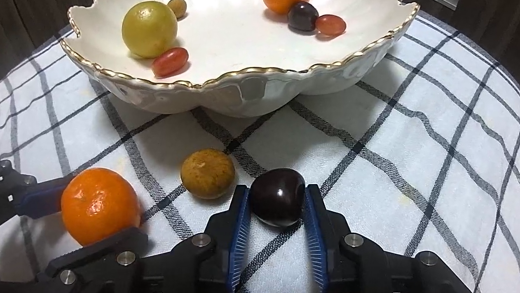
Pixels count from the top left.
If I poke the left side of the dark cherry-like fruit located at column 303, row 16, as seen in the image, does it move closer to the red grape located at column 171, row 62?
Answer: No
Which side of the dark cherry-like fruit located at column 303, row 16 is the midpoint between the dark cherry-like fruit located at column 303, row 16 and the small brownish-yellow fruit located at column 207, row 173, left or right?
Answer: Left
If a banner gradually covered the image from the top down, which of the small brownish-yellow fruit located at column 207, row 173 or the yellow-green round fruit located at column 148, row 29 would be hidden first?
Answer: The yellow-green round fruit
Where would the yellow-green round fruit located at column 148, row 29 land, bottom or top, once the image is given a quarter-turn counterclockwise?
Answer: Bottom
Would cropping away the right half of the photo leave the red grape located at column 171, row 62 in it?
Answer: Yes
